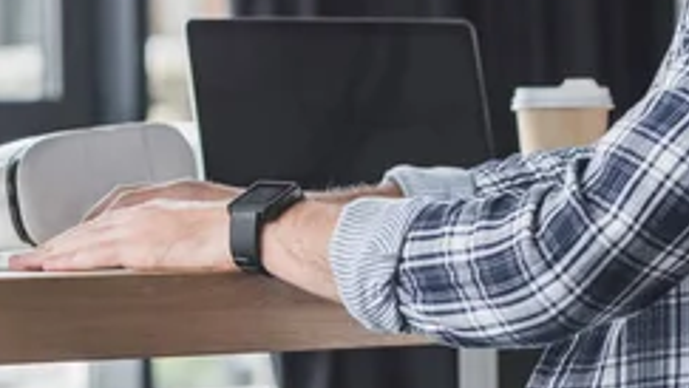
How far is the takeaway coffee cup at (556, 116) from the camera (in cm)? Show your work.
Endpoints: (515, 122), (614, 105)
Actual span ≈ 10.4 cm
Span in pixels = √((614 − 515)² + (122 − 105)²) = 100 px
Focal length ≈ 2430 px
Depth = focal length × actual span / span in pixels = 2430 × 10.4 / 100 = 252.7 cm
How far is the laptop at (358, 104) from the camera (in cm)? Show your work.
Endpoints: (192, 102), (487, 102)
Actual span ≈ 33.3 cm
Span in pixels = 487 − 192 = 295 px
Depth = focal length × actual span / span in pixels = 2430 × 33.3 / 295 = 274.3 cm
